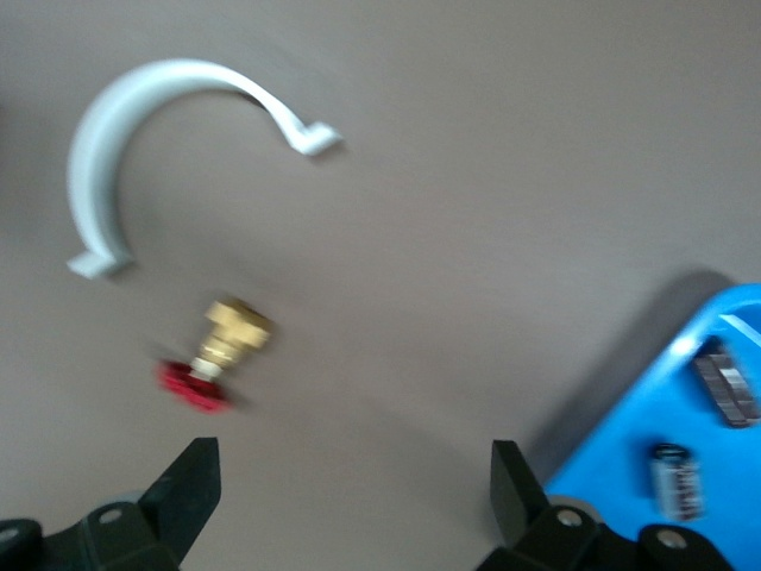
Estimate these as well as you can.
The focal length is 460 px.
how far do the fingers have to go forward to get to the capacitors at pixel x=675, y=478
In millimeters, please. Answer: 151 millimeters.
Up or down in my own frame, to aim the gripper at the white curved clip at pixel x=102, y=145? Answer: Up.
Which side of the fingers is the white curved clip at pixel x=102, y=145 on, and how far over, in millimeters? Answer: 180 millimeters left.
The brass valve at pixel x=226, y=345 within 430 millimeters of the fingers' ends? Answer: Yep.
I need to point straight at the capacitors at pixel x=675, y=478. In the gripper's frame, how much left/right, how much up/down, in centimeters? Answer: 21.5 centimeters right and 8.4 centimeters down.
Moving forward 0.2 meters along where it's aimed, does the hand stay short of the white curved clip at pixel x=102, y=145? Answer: Nope.
